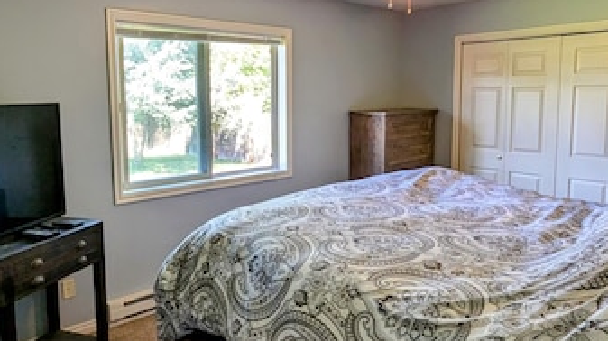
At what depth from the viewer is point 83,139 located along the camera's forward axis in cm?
272

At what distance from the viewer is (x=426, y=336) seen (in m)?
1.38

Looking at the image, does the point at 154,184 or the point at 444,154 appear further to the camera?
the point at 444,154

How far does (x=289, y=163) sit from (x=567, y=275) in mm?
2558

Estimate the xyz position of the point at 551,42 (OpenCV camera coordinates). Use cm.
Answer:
(197, -104, 375)

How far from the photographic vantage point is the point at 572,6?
359cm

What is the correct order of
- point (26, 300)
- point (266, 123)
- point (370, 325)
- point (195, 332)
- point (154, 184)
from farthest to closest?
point (266, 123), point (154, 184), point (26, 300), point (195, 332), point (370, 325)

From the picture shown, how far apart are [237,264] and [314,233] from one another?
13.6 inches

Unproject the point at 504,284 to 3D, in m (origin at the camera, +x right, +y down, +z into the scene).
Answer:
(0.63, 0.36, 1.54)

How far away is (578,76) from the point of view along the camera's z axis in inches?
144

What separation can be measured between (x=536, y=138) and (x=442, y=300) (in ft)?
9.82

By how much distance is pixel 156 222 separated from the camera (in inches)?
123

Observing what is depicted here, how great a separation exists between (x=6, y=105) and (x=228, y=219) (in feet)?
3.93

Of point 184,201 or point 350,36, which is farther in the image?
point 350,36

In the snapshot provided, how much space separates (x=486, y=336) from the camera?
4.29ft

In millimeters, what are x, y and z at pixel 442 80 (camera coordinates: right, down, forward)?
(1313, -873, 4436)

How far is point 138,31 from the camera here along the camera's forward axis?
289cm

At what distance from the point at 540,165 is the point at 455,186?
1.52 metres

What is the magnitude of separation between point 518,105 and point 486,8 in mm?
895

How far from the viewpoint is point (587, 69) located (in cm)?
361

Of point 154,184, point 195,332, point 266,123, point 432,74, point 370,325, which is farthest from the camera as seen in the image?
point 432,74

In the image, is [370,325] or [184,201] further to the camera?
[184,201]

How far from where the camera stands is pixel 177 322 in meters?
2.12
